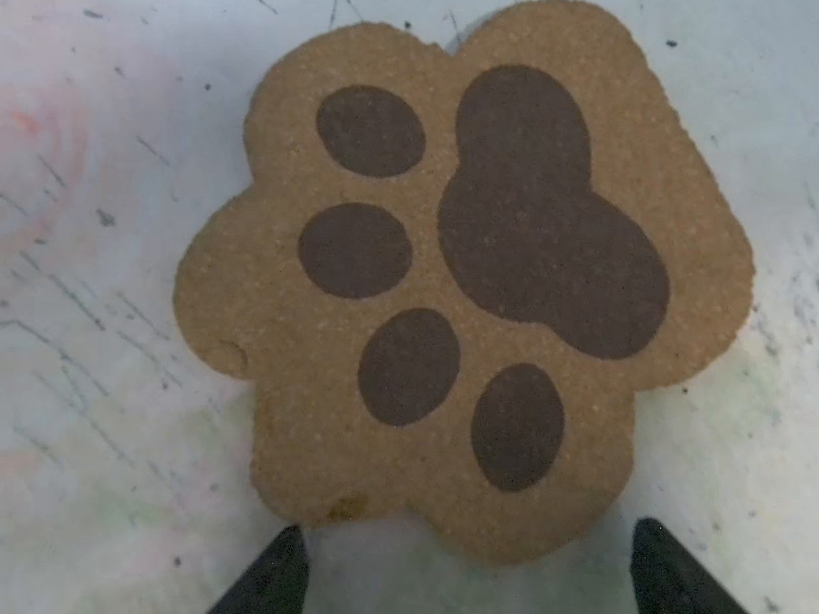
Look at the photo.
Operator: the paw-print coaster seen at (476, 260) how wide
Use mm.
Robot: About 114 mm
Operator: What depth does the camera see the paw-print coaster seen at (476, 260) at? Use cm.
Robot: About 10.1 cm
